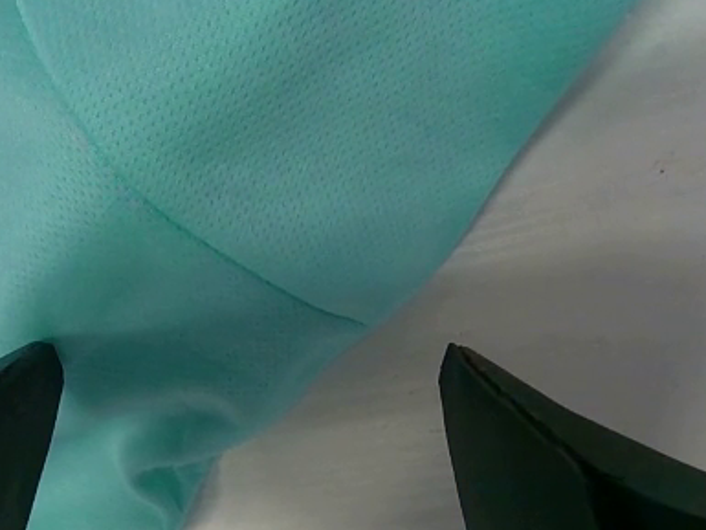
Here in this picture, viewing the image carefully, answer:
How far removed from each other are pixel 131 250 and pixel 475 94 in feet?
0.241

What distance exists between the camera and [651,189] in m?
0.150

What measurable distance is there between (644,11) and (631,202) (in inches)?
1.43

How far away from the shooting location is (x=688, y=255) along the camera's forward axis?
0.152 metres

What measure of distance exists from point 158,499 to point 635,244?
13.1 centimetres

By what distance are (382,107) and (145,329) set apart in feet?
0.221

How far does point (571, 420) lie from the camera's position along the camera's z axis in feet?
0.347

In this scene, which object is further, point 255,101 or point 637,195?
point 637,195

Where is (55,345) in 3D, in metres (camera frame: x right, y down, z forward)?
(-0.064, 0.017, 0.149)

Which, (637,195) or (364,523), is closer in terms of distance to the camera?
(637,195)

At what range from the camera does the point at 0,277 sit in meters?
0.146

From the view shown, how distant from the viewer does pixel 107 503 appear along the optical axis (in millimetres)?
181

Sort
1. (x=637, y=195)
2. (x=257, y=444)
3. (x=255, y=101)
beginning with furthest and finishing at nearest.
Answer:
(x=257, y=444) → (x=637, y=195) → (x=255, y=101)

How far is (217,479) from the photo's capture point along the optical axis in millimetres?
193

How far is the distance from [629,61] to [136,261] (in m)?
0.103

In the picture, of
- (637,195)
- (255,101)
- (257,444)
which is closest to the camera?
(255,101)

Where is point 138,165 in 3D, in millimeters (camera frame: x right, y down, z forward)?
(-40, -18, 130)

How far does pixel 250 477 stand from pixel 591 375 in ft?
0.297

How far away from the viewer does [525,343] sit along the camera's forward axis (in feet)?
0.540

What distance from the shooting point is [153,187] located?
133 mm

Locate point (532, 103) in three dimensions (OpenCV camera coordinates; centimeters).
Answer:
(3.4, -3.1, 14.4)

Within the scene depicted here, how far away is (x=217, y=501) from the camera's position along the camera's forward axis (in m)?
0.195

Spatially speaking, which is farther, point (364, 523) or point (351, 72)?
point (364, 523)
